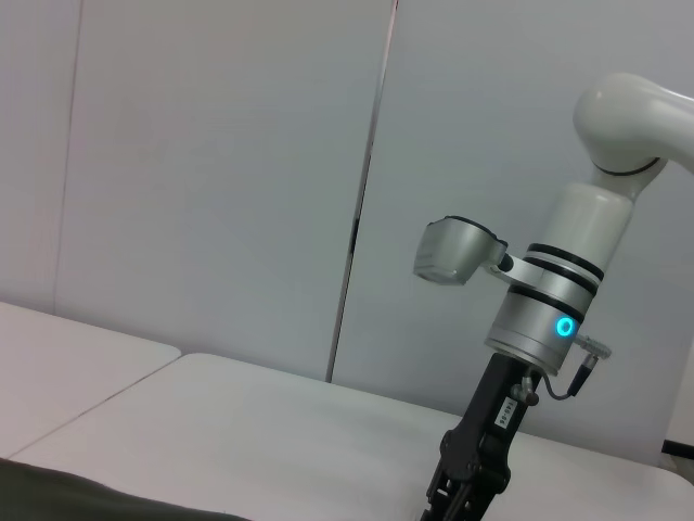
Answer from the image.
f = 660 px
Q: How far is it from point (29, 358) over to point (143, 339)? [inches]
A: About 5.9 in apart.
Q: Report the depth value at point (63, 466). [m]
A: About 0.522 m.
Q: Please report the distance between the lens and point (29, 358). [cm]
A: Approximately 71.8 cm.
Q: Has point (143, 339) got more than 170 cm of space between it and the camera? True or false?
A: False
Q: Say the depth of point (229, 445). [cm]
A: Looks like 59.9 cm.
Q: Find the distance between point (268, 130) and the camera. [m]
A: Around 0.766 m.
